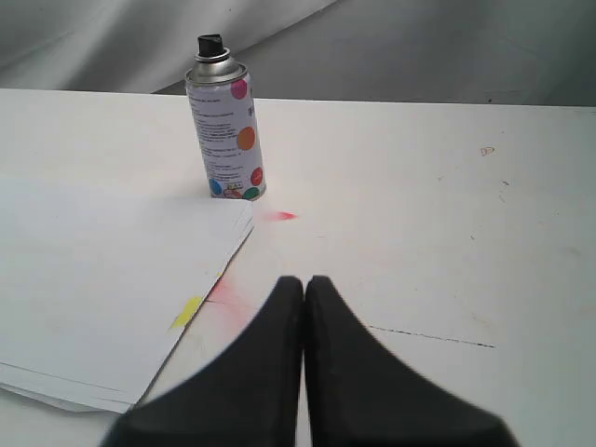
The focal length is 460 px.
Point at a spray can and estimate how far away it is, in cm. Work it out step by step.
Position in the image: (225, 130)
Opposite edges: (209, 35), (237, 198)
Apparent size = √((237 − 209)² + (198 − 35)²) = 165 px
True size ≈ 15.8 cm
Depth = focal length × true size / apparent size = 460 × 15.8 / 165 = 44.0 cm
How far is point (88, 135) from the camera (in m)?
0.66
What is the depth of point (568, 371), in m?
0.29
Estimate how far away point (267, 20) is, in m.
0.92
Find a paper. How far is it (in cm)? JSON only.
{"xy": [103, 280], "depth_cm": 39.2}
